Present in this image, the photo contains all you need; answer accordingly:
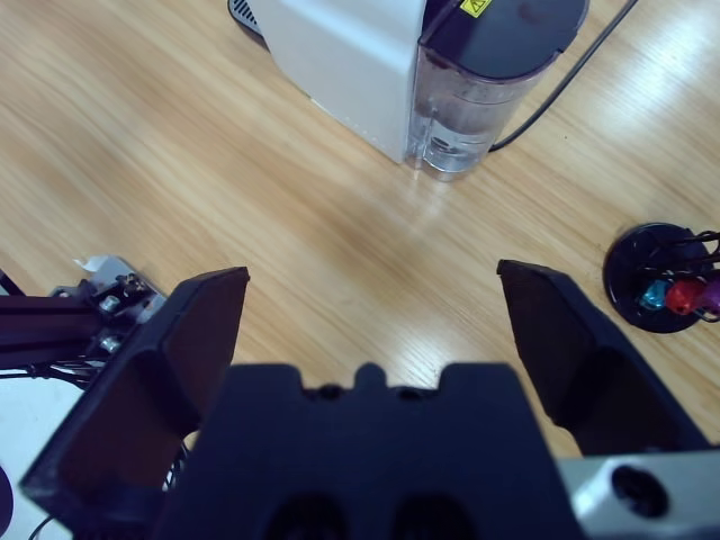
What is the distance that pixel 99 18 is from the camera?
39.4 centimetres

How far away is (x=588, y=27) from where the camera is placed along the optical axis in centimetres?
35.7

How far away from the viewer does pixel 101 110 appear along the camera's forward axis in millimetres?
386

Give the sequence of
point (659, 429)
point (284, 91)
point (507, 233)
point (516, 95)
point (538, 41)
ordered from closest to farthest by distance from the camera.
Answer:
point (659, 429), point (538, 41), point (516, 95), point (507, 233), point (284, 91)

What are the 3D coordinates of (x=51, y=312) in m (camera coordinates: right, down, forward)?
(-0.272, 0.023, 0.281)

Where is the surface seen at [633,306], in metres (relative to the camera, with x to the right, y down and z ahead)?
(0.264, 0.021, 0.331)

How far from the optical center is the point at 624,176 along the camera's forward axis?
0.347 m

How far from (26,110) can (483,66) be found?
537 mm

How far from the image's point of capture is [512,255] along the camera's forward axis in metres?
0.349

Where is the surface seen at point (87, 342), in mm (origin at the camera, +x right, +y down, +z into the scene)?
(-268, 54, 314)

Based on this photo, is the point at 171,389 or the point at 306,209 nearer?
the point at 171,389

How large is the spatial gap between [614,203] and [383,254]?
247 millimetres

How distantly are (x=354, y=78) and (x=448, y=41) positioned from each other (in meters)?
0.098

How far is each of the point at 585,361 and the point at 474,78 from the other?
18.1 cm

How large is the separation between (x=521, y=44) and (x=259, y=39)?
1.048 feet

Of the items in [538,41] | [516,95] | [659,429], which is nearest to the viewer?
[659,429]

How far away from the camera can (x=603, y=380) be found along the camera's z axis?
0.075m

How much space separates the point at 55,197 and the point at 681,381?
713 millimetres

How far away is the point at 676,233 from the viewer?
33.0cm

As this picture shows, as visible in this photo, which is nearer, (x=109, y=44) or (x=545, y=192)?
(x=545, y=192)

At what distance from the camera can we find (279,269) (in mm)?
362

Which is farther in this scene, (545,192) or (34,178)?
(34,178)

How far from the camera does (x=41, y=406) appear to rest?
1.220ft
